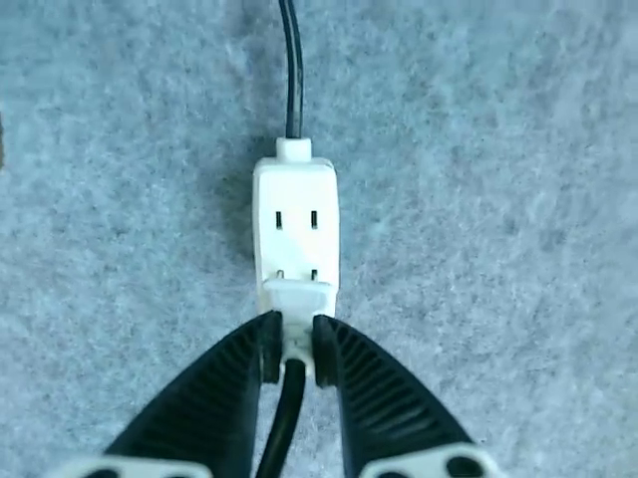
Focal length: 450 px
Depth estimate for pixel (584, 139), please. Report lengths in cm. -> Estimated at 17.8 cm.
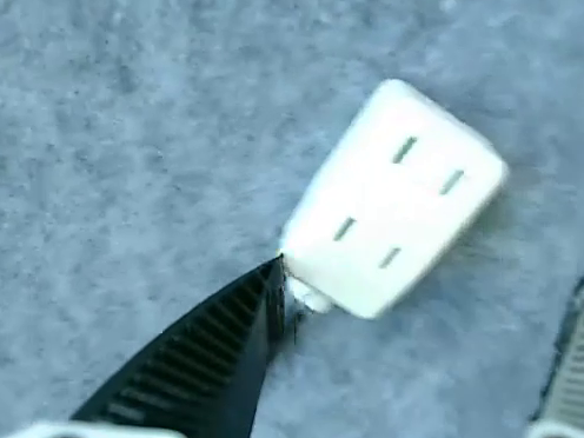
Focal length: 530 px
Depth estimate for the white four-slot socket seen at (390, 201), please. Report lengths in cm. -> Estimated at 11.1 cm.
